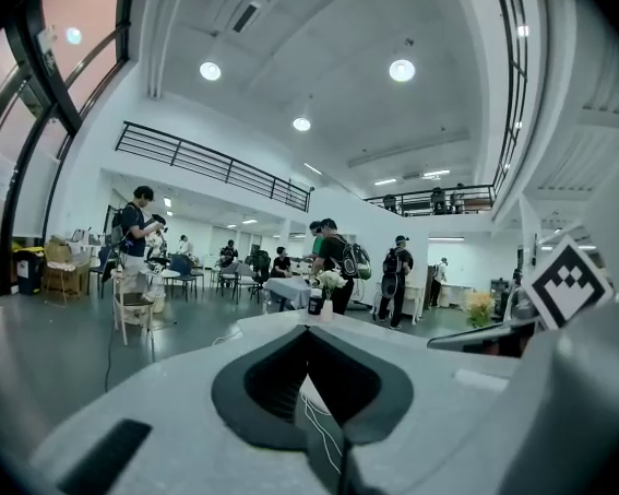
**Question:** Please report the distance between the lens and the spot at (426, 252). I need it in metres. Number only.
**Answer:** 3.236

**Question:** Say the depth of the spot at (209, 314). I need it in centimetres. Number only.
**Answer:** 230.6

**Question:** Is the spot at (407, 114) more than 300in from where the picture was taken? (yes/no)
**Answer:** No.

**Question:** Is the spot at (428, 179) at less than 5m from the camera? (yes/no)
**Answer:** No.

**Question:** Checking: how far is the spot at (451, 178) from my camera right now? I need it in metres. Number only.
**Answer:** 5.634

